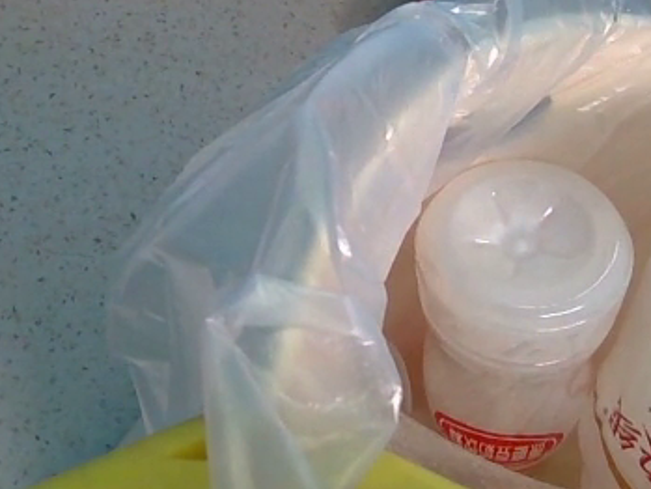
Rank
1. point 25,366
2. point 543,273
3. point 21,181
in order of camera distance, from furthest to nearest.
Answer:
point 21,181 > point 25,366 > point 543,273

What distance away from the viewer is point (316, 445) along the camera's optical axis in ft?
0.229

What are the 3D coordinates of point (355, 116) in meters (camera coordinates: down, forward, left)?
(-0.018, 0.101, -0.004)

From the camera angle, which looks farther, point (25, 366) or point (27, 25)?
point (27, 25)

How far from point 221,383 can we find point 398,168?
0.154ft

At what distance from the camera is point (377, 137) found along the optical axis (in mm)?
101

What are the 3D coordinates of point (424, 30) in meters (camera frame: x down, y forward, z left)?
(-0.035, 0.120, -0.016)

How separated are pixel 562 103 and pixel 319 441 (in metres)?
0.110

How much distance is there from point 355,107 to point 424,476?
50mm

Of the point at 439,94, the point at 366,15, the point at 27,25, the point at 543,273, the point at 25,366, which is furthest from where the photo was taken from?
the point at 366,15

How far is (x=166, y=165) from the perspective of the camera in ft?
1.452

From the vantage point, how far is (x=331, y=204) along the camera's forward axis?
88 mm

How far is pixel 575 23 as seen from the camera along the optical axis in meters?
0.137

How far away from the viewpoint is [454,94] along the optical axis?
120 mm

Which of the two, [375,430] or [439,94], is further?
[439,94]

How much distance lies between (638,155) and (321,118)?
0.111m

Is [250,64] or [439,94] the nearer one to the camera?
[439,94]

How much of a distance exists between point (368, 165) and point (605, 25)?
0.071 meters

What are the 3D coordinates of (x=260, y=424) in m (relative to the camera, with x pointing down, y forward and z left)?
(0.017, 0.068, 0.006)

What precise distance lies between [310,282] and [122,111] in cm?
39.5

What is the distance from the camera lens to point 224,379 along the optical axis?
0.069 metres

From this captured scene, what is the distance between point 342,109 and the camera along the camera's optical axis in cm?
10.1

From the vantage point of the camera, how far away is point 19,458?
34.3 cm
